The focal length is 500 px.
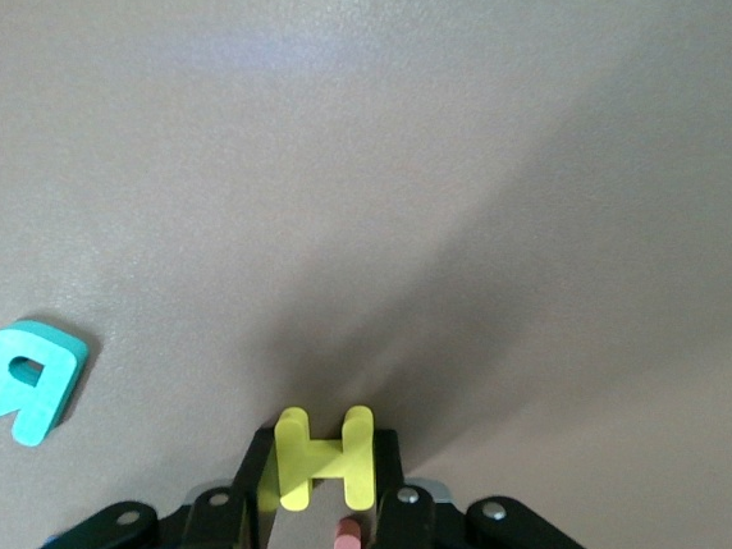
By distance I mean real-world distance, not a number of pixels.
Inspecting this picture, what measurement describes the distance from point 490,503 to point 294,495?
0.06m

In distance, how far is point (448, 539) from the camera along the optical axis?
10.7 cm

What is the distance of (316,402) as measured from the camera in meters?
0.15

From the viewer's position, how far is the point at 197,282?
0.14 metres

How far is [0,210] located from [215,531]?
108 millimetres

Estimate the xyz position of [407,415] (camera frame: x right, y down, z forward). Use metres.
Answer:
(0.013, 0.044, 0.157)

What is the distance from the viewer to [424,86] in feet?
0.44

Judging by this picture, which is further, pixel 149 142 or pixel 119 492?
pixel 119 492

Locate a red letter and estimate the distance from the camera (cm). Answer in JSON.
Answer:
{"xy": [348, 547], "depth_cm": 15.9}

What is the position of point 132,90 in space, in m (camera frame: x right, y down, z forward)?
(-0.063, -0.050, 0.131)

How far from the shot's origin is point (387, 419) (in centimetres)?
15.7

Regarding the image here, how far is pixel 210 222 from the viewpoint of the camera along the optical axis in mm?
140

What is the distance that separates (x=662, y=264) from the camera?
0.15 m

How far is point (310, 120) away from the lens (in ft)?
0.44

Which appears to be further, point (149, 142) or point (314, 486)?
point (314, 486)

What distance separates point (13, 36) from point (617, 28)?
0.525 ft

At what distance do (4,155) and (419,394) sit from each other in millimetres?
138
